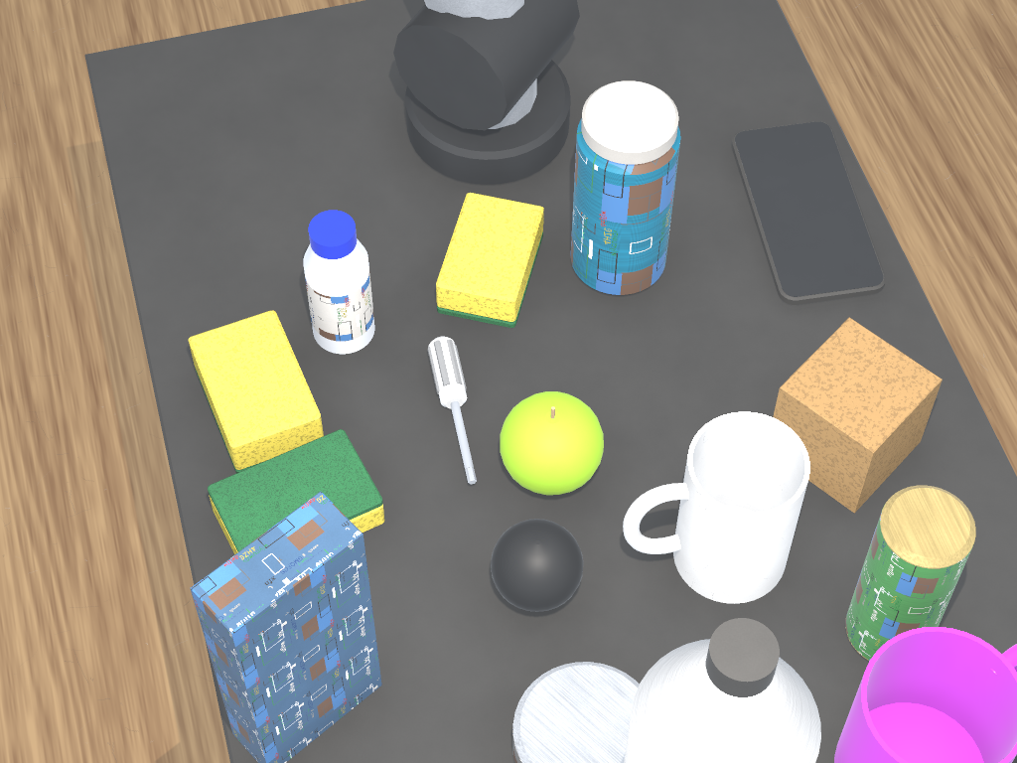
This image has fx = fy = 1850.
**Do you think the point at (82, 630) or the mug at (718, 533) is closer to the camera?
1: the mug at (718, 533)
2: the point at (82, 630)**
1: the mug at (718, 533)

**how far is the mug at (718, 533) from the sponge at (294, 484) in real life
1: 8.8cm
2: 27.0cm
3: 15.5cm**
2: 27.0cm

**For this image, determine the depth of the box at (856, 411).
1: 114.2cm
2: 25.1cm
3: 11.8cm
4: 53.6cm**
1: 114.2cm

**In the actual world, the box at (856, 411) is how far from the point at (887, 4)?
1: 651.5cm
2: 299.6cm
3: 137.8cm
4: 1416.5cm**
3: 137.8cm

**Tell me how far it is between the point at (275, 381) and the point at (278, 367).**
1.1cm.

